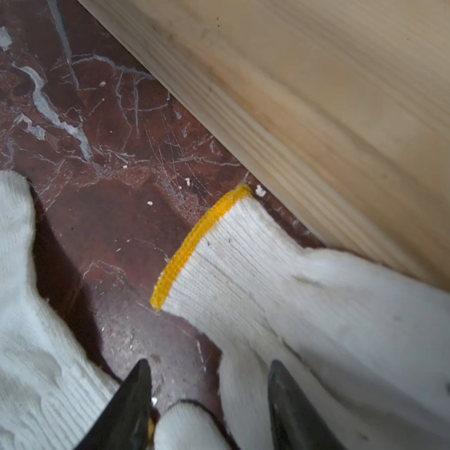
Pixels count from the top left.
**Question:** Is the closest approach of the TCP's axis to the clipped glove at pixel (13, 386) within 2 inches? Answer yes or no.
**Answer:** no

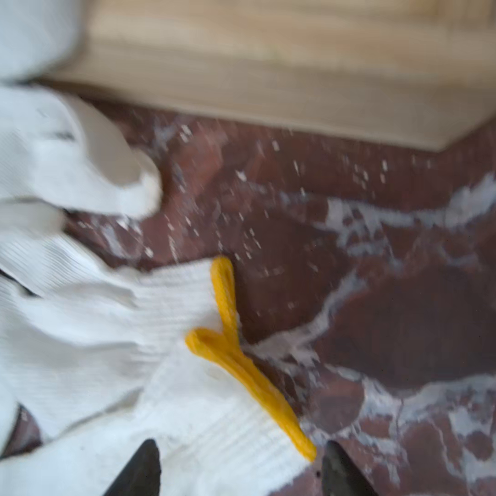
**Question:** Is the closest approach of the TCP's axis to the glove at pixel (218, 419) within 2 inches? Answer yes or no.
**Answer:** yes

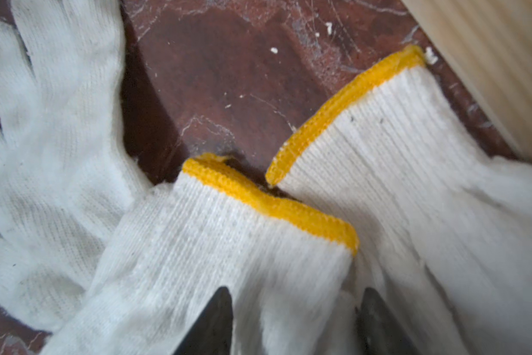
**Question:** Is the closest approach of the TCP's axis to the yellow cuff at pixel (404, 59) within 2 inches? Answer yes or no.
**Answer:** no

